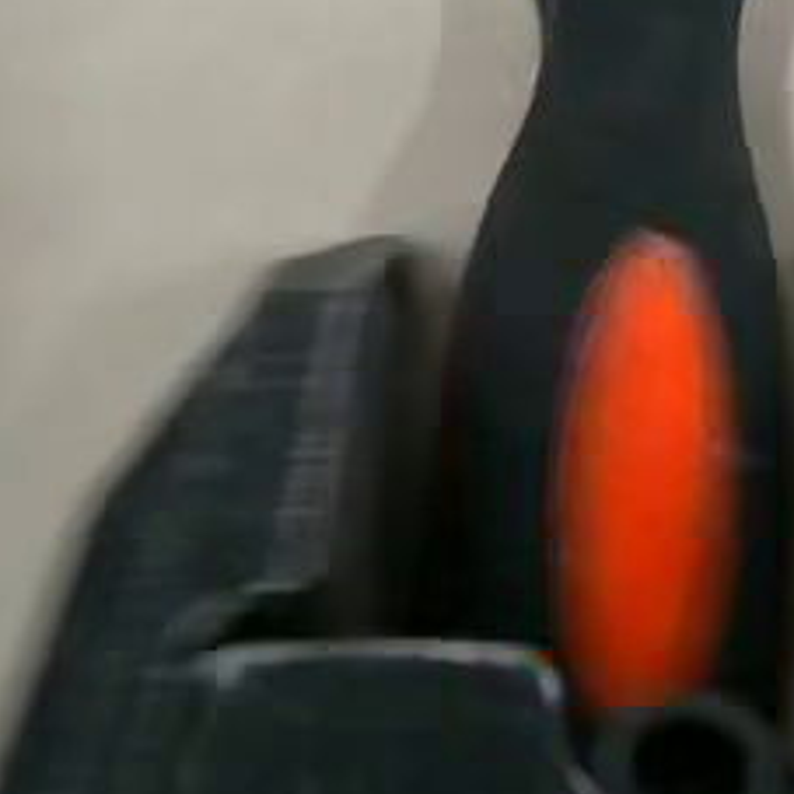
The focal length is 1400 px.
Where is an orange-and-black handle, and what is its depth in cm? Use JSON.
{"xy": [617, 431], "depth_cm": 8.5}
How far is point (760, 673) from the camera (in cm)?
8.3
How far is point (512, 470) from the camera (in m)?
0.087
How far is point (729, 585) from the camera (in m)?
0.084
